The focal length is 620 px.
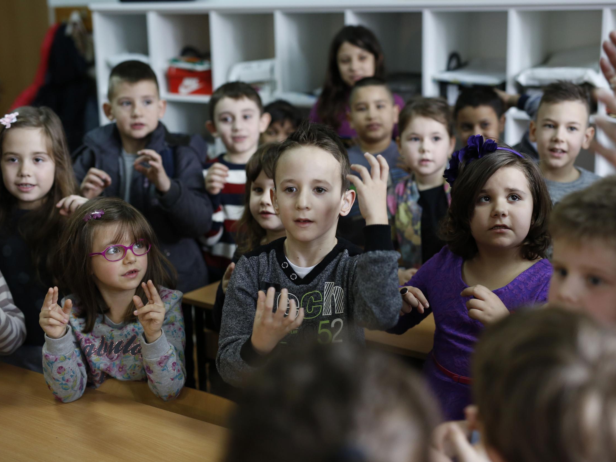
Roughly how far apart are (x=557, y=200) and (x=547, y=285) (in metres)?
0.82

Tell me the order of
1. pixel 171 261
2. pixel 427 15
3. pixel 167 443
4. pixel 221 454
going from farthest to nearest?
pixel 427 15 → pixel 171 261 → pixel 167 443 → pixel 221 454

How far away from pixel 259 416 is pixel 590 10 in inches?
134

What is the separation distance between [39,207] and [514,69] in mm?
2259

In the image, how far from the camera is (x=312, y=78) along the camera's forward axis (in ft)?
13.1

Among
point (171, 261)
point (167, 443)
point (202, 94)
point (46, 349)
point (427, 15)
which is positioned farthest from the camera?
point (202, 94)

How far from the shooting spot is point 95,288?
174 cm

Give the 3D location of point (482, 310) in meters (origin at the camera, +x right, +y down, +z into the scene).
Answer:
(0.38, 0.17, 1.33)

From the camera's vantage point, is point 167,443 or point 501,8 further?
point 501,8

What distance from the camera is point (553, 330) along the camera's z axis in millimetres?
679

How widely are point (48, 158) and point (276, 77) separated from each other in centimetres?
189

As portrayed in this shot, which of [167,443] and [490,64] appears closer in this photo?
[167,443]

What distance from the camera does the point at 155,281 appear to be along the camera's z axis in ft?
5.89

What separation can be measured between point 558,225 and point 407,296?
553 millimetres

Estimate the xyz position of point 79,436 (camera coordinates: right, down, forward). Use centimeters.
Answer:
(-49, 44, 133)

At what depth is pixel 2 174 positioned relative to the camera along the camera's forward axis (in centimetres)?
214

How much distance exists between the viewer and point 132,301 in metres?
1.75

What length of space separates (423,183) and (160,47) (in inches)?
90.5

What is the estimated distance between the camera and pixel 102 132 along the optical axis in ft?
9.13

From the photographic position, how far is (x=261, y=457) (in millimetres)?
572

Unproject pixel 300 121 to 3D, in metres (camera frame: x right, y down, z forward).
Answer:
(-0.04, -0.59, 3.34)

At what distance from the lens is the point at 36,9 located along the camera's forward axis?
4887mm

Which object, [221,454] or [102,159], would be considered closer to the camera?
[221,454]
